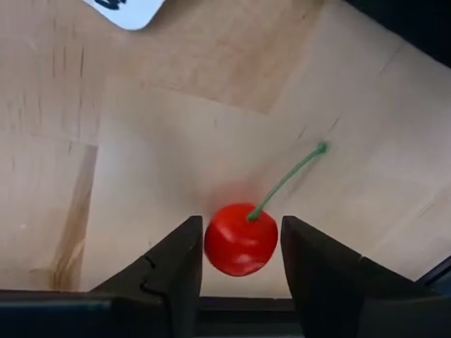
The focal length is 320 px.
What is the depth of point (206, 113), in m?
0.087
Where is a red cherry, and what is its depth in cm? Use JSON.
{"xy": [241, 239], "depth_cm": 9.9}
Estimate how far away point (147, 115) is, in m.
0.084
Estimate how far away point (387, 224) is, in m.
0.141
